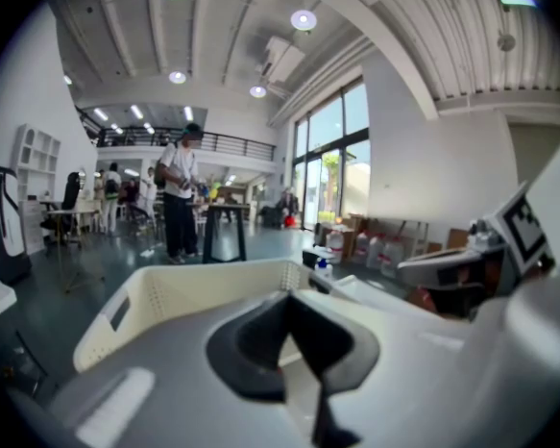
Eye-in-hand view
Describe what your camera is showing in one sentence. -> Your gripper is in front of a cream plastic basket in a large, bright indoor hall where several people are standing in the background.
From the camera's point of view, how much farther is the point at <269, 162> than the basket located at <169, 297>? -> 5.58 metres
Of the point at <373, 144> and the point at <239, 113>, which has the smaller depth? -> the point at <373, 144>
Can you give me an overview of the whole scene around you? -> You are in a spacious indoor hall with a dark floor, white walls and an upper level with a railing. People stand among tables on the left, while tall windows let in daylight and containers sit along the wall on the right. Your dark gripper jaws are in the foreground, with a pale basket just beyond them.
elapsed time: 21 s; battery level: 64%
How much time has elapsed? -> 21 seconds have elapsed.
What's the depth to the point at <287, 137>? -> 5.10 metres
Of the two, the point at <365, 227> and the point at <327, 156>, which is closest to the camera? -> the point at <365, 227>
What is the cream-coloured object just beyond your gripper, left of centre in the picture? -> A plastic basket
